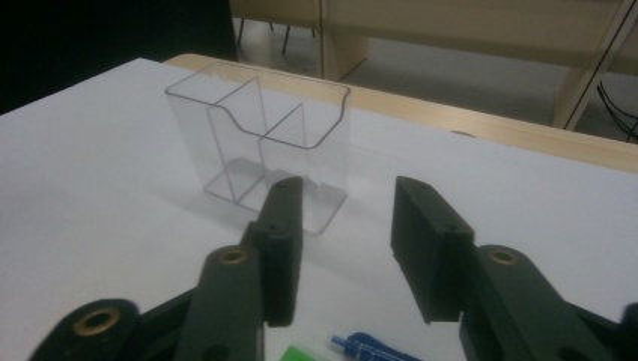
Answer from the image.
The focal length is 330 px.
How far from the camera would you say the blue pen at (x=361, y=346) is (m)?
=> Around 0.188 meters.
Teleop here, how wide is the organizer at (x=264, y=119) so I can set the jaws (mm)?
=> It measures about 134 millimeters.
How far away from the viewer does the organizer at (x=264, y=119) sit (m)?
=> Roughly 0.288 meters.
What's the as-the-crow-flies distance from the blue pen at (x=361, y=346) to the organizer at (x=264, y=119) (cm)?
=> About 19.4 centimeters apart.
